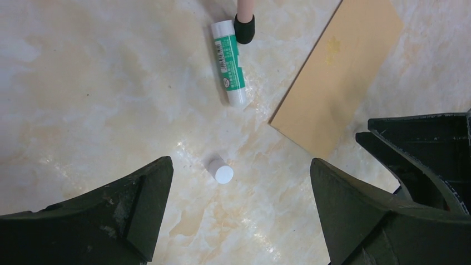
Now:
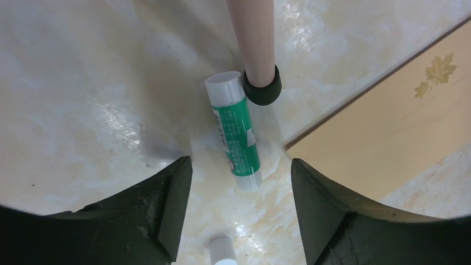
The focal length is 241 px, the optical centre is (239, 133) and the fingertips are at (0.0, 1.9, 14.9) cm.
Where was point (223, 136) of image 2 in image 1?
[222, 60]
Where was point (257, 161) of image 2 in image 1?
[243, 80]
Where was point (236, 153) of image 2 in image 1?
[231, 71]
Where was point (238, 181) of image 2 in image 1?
[231, 97]
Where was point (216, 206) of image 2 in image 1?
[213, 128]
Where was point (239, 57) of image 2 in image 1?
[229, 15]
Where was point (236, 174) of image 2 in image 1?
[230, 89]
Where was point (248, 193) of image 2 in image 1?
[236, 117]
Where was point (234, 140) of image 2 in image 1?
[230, 60]
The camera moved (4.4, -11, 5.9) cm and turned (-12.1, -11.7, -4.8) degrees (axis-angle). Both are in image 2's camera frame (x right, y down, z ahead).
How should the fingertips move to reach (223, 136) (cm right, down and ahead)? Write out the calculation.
In image 1: (222, 60)
Lens distortion: small
Corrected for the turn = (222, 60) rotated by (12.1, 11.7, 4.8) degrees = (281, -1)
Parallax in y = -1 − 136 = -137 px
Pixels from centre = -1 − 133 = -134 px
Depth = (focal length × move down − pixels from centre × move ahead) / parallax = (241 × (-11) − (-134) × 5.9) / (-137) = (-2651 − (-790.6)) / (-137) = -1860.4 / (-137) = 13.6 cm
Right of the camera = (x − centre x) × depth / focal length = (223 − 239) × 13.6 / 241 = -0.9 cm
Down from the camera = (y − centre y) × depth / focal length = (136 − 133) × 13.6 / 241 = 0.2 cm
From the fingertips = (right, down, depth) − fingertips = (-0.9, 0.2, 13.6) − (0.0, 1.9, 14.9) = (-0.9, -1.7, -1.3) cm
If I closed now, would that point be between the fingertips? no
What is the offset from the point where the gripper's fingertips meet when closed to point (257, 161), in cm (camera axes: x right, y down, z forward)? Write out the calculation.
In image 1: (243, 80)
Lens distortion: small
Corrected for the turn = (243, 80) rotated by (12.1, 11.7, 4.8) degrees = (303, 23)
Parallax in y = 23 − 161 = -138 px
Pixels from centre = 23 − 133 = -110 px
Depth = (focal length × move down − pixels from centre × move ahead) / parallax = (241 × (-11) − (-110) × 5.9) / (-138) = (-2651 − (-649)) / (-138) = -2002 / (-138) = 14.5 cm
Right of the camera = (x − centre x) × depth / focal length = (257 − 239) × 14.5 / 241 = 1.1 cm
Down from the camera = (y − centre y) × depth / focal length = (161 − 133) × 14.5 / 241 = 1.7 cm
From the fingertips = (right, down, depth) − fingertips = (1.1, 1.7, 14.5) − (0.0, 1.9, 14.9) = (1.1, -0.2, -0.4) cm
If I closed now, would that point be between the fingertips? yes
